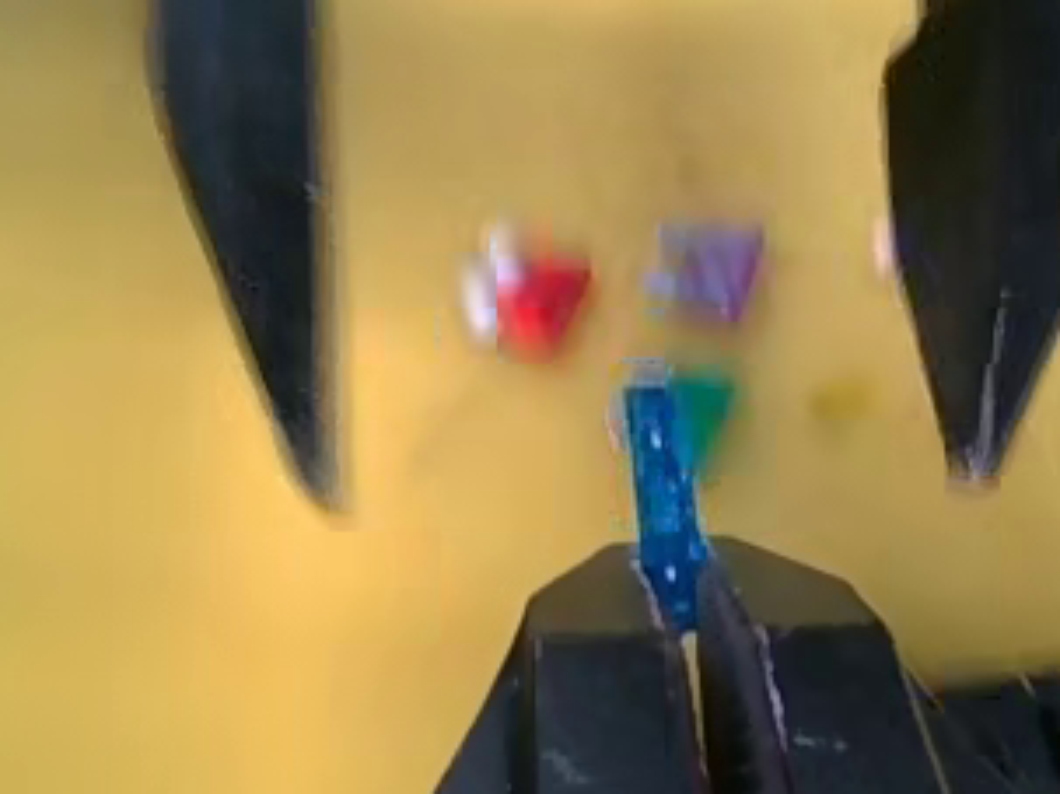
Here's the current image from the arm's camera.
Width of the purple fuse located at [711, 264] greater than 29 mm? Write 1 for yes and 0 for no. 0
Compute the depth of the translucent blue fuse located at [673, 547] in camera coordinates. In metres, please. Approximately 0.095 m
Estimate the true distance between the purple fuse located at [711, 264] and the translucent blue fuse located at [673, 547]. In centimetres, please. Approximately 14.8 cm
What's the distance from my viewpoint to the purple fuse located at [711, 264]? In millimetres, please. Approximately 236 mm
